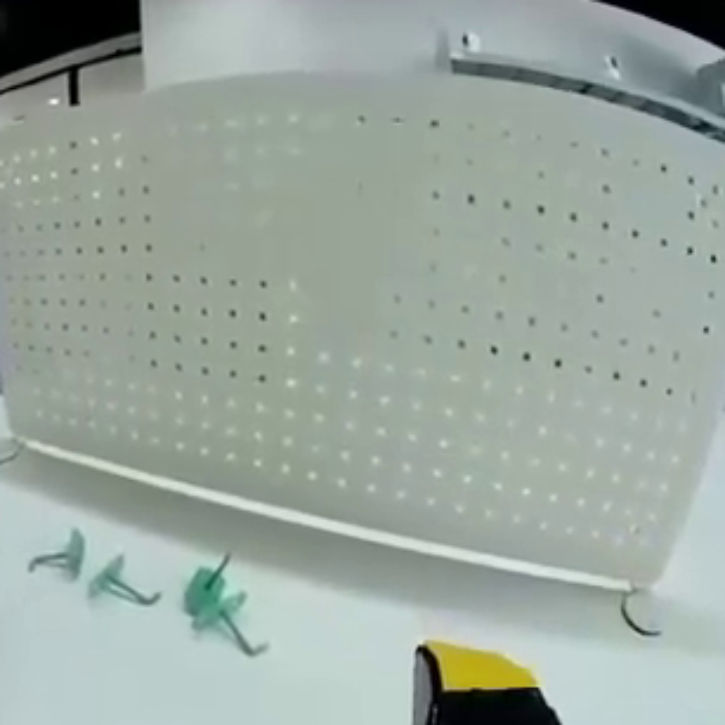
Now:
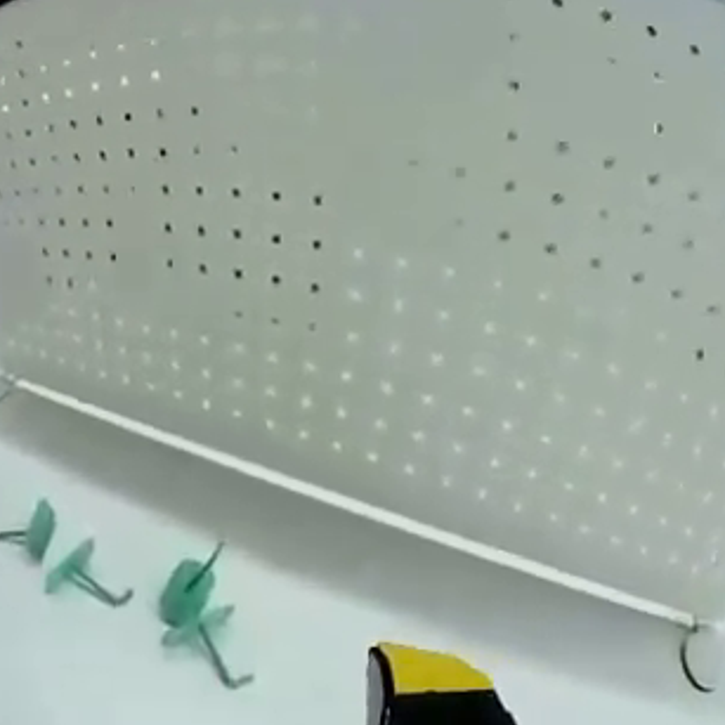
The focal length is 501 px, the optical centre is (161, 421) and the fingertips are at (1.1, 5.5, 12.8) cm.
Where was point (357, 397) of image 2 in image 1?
[327, 435]
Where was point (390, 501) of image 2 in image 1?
[358, 517]
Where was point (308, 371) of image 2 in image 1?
[287, 417]
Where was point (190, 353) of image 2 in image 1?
[190, 409]
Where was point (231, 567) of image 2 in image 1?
[237, 571]
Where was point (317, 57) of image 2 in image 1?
[272, 178]
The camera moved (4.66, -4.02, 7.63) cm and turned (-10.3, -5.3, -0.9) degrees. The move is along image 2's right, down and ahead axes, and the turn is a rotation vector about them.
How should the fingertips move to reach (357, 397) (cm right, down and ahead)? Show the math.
Same point in image 1: (327, 435)
Lens distortion: small
Without the rotation = (327, 435) rotated by (10.3, 5.3, 0.9) degrees = (383, 346)
Shift in y = 346 - 397 = -51 px
Pixels from centre = 346 - 421 = -75 px
Depth = (focal length × move down - pixels from centre × move ahead) / shift = (501 × (-4.02) - (-75) × 7.63) / (-51) = (-2014.02 - (-572.25)) / (-51) = -1441.77 / (-51) = 28.3 cm
Right of the camera ≈ 11.7 cm
Down from the camera ≈ -1.4 cm
From the fingertips = (right, down, depth) - fingertips = (11.7, -1.4, 28.3) - (1.1, 5.5, 12.8) = (10.6, -6.9, 15.5) cm
Would the fingertips close on that exact spot? no
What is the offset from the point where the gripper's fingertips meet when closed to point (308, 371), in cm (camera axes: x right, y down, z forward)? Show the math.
Same point in image 1: (287, 417)
Lens distortion: small
Without the rotation = (287, 417) rotated by (10.3, 5.3, 0.9) degrees = (341, 327)
Shift in y = 327 - 371 = -44 px
Pixels from centre = 327 - 421 = -94 px
Depth = (focal length × move down - pixels from centre × move ahead) / shift = (501 × (-4.02) - (-94) × 7.63) / (-44) = (-2014.02 - (-717.22)) / (-44) = -1296.8 / (-44) = 29.5 cm
Right of the camera ≈ 9.0 cm
Down from the camera ≈ -3.0 cm
From the fingertips = (right, down, depth) - fingertips = (9.0, -3.0, 29.5) - (1.1, 5.5, 12.8) = (7.9, -8.5, 16.7) cm
Would the fingertips close on that exact spot? no
